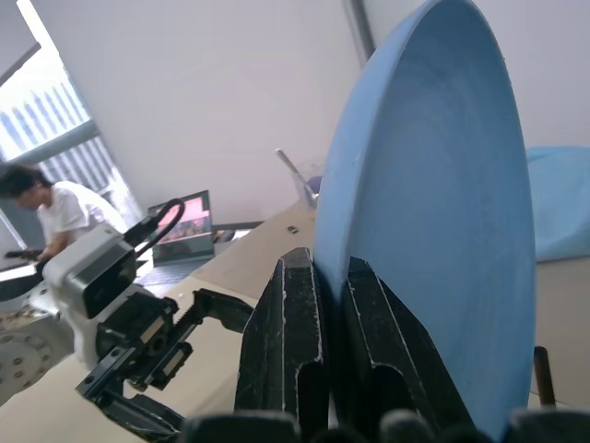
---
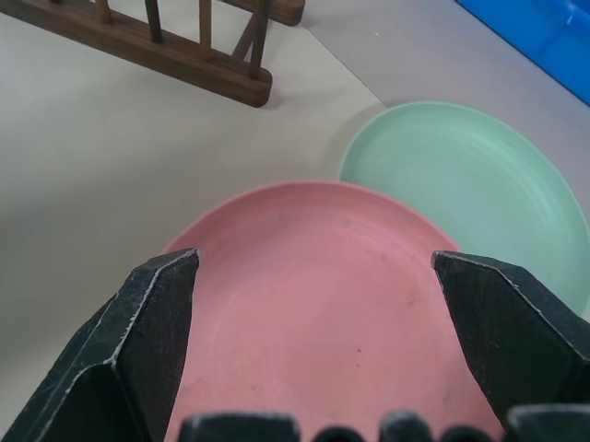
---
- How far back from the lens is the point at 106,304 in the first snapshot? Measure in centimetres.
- Roughly 22 centimeters.
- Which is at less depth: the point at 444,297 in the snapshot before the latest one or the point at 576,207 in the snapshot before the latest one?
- The point at 444,297 in the snapshot before the latest one.
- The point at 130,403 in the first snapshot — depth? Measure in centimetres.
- Roughly 20 centimeters.
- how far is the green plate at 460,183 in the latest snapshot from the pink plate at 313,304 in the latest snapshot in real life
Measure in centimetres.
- Roughly 17 centimeters.
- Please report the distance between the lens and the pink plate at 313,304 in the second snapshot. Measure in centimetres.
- Roughly 21 centimeters.
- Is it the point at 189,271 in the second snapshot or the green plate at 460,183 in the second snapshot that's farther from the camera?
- The green plate at 460,183 in the second snapshot.
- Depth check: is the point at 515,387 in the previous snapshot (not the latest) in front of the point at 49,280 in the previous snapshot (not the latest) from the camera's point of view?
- Yes.
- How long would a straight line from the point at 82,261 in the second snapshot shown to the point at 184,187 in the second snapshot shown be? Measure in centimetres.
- Roughly 8 centimeters.
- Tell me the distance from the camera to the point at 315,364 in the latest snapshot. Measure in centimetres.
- Roughly 20 centimeters.
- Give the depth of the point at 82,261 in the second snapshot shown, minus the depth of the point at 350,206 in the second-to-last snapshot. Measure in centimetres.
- 14 centimeters.
